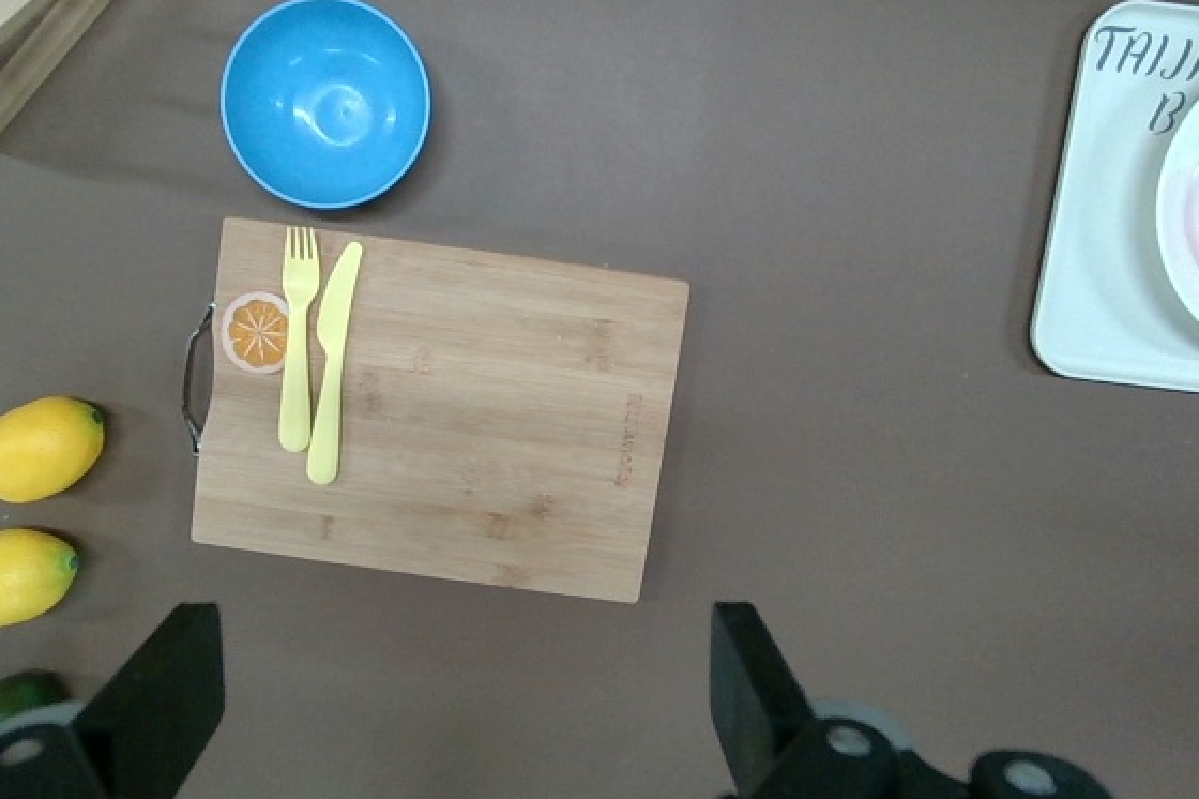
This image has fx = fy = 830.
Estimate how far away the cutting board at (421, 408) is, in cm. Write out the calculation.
Actual span ≈ 32.4 cm
Endpoints: (214, 379), (663, 443)
Span in the image = √((663 - 214)² + (443 - 379)²) = 454 px
Distance from the camera = focal length × actual span / span in the image = 830 × 32.4 / 454 = 59.2 cm
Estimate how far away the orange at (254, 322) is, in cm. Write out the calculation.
Actual span ≈ 5.6 cm
Endpoints: (251, 371), (256, 292)
Span in the image = √((256 - 251)² + (371 - 292)²) = 79 px
Distance from the camera = focal length × actual span / span in the image = 830 × 5.6 / 79 = 58.8 cm
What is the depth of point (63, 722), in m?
0.119
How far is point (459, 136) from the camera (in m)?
0.587
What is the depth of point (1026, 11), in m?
0.580
